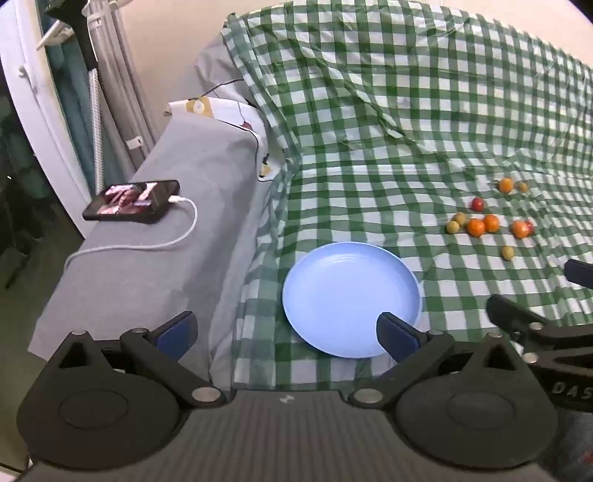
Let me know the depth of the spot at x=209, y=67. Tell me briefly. Approximately 55.7 cm.
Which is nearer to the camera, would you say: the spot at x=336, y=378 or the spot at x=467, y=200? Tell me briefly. The spot at x=336, y=378 is closer to the camera.
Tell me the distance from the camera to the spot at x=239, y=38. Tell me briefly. That's 51.6 cm.
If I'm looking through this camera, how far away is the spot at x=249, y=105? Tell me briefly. The camera is 60.4 cm from the spot at x=249, y=105.
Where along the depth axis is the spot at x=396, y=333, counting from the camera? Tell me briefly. Roughly 11.4 cm.
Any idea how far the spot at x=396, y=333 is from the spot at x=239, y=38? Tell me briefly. Roughly 69.4 cm in a straight line.
